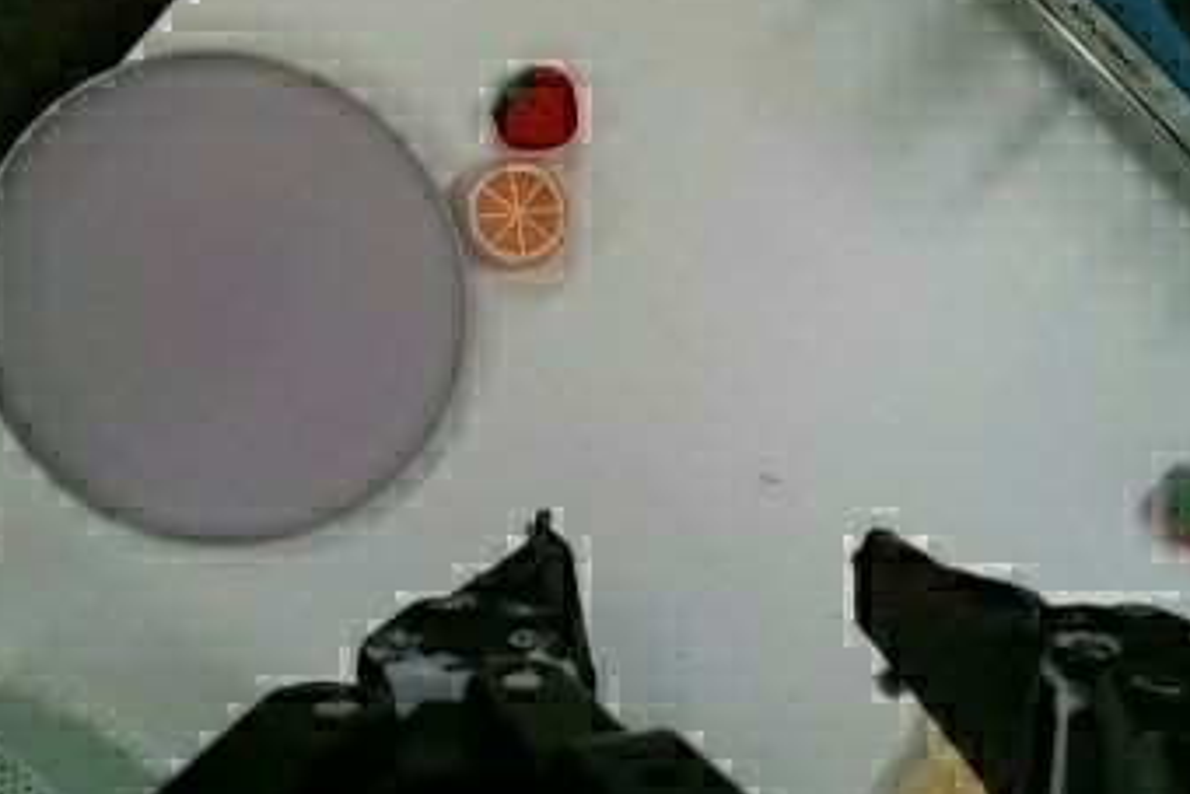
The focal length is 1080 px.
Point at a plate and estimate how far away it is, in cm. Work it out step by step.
Position in the image: (218, 295)
Edge pixels: (217, 54), (217, 540)
Size in the image = 540 - 54 = 486 px
Physical size ~ 22.8 cm
Distance = focal length * physical size / size in the image = 1080 * 22.8 / 486 = 50.7 cm
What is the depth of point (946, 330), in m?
0.538
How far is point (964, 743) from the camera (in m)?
0.142
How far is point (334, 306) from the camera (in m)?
0.512
